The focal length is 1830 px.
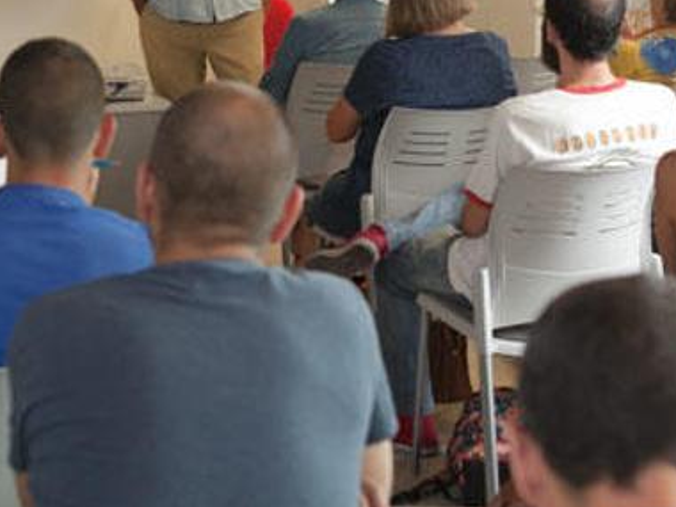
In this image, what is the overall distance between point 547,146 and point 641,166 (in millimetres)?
223

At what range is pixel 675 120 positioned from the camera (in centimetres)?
444

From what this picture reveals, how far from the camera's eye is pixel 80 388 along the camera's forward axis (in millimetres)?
2089

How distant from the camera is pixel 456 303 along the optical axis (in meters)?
4.62

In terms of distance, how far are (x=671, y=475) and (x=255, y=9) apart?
632 centimetres

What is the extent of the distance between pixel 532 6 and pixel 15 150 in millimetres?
5973

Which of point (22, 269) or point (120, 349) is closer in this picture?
point (120, 349)

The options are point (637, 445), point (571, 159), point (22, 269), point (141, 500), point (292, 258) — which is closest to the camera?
point (637, 445)

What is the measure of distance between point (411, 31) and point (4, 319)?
8.40 ft

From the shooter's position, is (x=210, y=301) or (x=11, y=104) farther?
(x=11, y=104)

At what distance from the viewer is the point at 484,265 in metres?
4.35

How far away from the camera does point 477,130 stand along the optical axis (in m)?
4.81

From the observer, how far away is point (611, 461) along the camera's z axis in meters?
1.51

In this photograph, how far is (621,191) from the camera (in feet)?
13.7

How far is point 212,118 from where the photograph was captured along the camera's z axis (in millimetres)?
2303

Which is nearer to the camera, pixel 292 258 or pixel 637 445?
pixel 637 445

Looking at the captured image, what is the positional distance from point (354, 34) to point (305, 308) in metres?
3.93

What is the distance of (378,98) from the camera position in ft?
16.3

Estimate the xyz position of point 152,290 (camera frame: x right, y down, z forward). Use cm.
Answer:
(-21, 4, 211)

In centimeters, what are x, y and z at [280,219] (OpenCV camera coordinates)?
(-7, -4, 235)

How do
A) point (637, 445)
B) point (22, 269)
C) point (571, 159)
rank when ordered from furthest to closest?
1. point (571, 159)
2. point (22, 269)
3. point (637, 445)

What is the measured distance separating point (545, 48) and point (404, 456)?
118cm

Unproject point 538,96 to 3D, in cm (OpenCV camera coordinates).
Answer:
(47, -37, 431)
